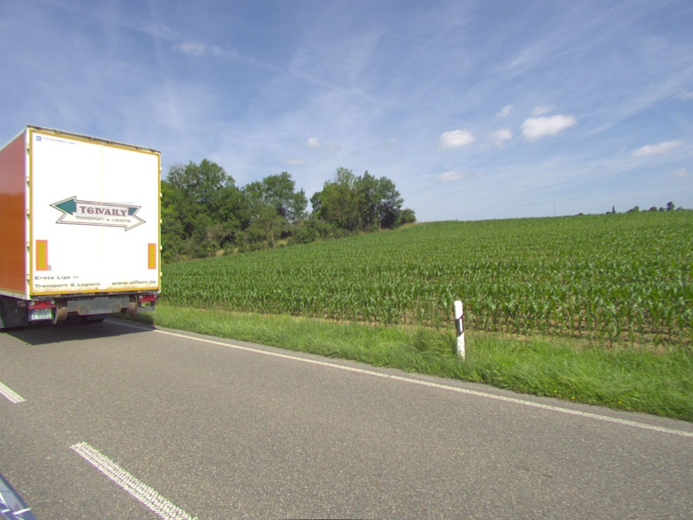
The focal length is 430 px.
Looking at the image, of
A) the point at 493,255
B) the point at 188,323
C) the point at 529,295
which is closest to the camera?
the point at 188,323

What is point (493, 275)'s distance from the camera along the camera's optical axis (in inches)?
671

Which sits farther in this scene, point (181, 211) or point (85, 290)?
point (181, 211)

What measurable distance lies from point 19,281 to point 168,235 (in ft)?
9.40

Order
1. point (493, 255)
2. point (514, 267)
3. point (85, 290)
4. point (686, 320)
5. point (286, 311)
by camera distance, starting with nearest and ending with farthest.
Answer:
point (85, 290)
point (686, 320)
point (286, 311)
point (514, 267)
point (493, 255)

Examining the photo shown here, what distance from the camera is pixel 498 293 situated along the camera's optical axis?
1149 cm

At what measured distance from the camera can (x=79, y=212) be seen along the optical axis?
22.6ft

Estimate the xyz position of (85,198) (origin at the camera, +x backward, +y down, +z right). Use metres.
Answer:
(-6.96, -0.98, -4.32)

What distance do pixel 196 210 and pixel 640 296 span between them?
34.4 feet

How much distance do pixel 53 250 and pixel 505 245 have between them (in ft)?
95.6

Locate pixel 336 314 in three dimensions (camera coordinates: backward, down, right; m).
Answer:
(-12.25, 1.50, -0.30)

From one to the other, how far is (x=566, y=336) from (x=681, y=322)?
1817mm

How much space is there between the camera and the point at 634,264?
16.5m

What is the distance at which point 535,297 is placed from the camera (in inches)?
423

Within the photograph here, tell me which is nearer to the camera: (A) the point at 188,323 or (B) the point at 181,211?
(B) the point at 181,211

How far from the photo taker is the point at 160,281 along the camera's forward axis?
800 cm

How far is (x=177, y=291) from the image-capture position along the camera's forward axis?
8.33 meters

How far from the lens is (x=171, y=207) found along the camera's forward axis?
8170 mm

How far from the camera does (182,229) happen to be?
831 cm

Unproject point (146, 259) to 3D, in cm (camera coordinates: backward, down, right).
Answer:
(-779, 0, -367)

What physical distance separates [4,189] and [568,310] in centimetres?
1221

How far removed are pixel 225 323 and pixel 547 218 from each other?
237 feet

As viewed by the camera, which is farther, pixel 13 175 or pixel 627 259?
pixel 627 259
